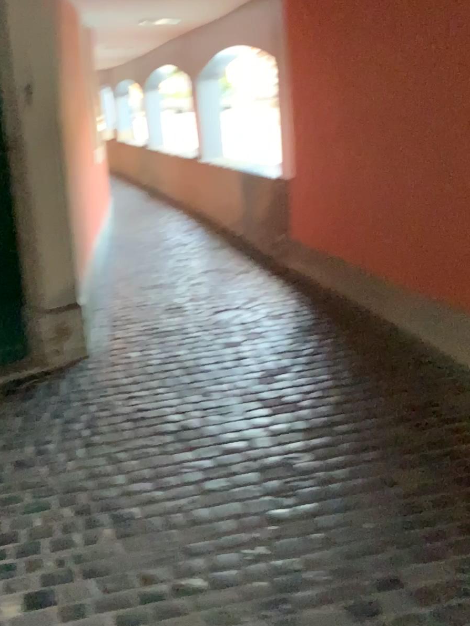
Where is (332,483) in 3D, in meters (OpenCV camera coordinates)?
(0.33, 0.58, 2.84)

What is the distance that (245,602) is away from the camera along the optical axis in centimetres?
222

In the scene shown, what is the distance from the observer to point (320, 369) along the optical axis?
3.93m

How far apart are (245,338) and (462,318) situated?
116cm

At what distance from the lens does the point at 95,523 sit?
2.68 metres

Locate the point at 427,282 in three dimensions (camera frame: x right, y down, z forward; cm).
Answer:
(96, -15, 420)

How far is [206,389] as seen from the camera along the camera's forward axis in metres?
3.75

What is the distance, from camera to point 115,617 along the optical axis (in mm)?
2188

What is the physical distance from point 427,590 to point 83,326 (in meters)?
3.00

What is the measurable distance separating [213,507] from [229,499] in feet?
0.23

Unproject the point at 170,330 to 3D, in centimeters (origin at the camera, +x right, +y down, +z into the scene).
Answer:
(-36, 10, 468)

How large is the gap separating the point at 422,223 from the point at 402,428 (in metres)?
1.31

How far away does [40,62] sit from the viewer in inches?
161

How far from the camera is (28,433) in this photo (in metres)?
3.46

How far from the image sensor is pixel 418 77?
3979mm

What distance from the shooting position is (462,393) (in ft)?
11.6

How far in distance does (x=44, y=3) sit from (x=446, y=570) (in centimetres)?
327
